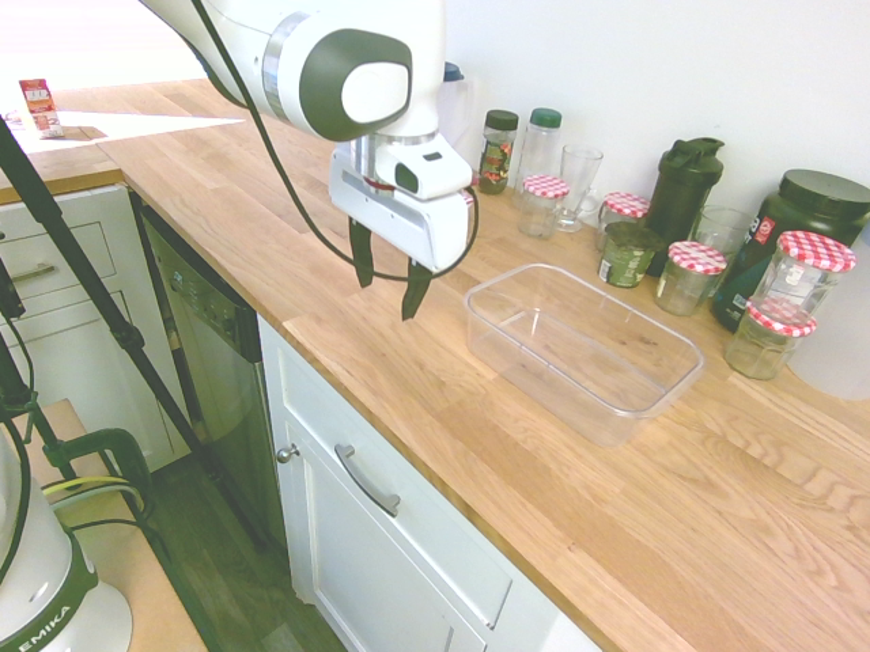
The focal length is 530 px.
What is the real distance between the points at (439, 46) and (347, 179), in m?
0.189
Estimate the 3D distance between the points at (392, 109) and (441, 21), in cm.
9.8
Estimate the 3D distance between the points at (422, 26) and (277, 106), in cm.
14.0
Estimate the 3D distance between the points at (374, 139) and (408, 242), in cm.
11.1
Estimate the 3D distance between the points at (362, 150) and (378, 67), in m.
0.116
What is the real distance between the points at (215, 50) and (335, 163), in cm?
18.9
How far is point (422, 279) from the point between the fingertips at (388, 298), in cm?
8.2
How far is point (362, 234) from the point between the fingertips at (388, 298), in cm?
8.6
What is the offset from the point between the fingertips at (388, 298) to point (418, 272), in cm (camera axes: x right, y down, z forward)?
4.1, -2.4, -8.2
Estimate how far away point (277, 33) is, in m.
0.408
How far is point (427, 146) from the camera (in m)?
0.517
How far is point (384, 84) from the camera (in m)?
0.420
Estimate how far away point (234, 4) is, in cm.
42.7
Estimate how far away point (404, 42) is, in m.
0.429
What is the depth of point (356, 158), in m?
0.530
